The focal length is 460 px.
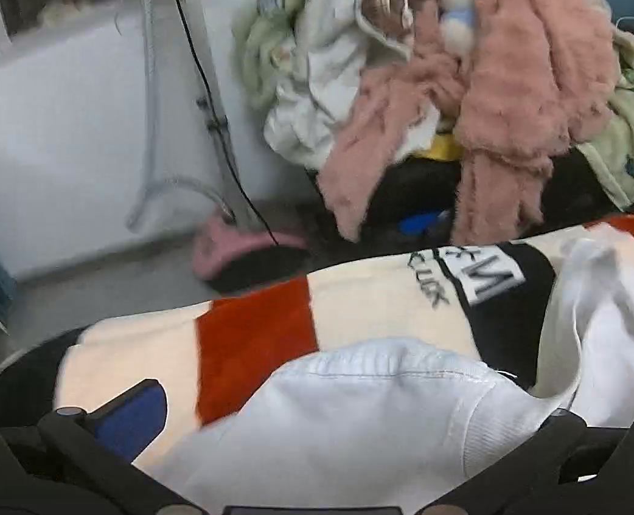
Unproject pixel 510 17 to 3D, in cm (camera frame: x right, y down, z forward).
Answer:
(33.5, -41.9, 65.9)

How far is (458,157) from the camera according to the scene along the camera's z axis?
823 millimetres

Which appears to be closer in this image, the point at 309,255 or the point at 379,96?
the point at 379,96

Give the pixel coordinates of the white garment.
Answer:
(370, 430)

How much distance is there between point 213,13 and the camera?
1.022 metres

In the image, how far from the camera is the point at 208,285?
4.383ft

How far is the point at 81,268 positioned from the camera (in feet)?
4.820

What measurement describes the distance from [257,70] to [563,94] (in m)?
0.703

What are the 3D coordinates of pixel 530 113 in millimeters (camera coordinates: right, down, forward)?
(361, -247, 686)

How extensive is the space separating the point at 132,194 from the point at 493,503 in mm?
1431

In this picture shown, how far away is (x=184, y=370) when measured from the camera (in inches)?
9.59

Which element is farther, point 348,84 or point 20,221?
point 20,221

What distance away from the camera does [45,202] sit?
1.266 meters

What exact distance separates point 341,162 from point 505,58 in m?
0.359

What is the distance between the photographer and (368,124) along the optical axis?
820 millimetres

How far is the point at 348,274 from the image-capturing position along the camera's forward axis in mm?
302

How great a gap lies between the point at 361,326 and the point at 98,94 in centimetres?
120.9

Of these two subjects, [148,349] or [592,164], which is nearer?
[148,349]
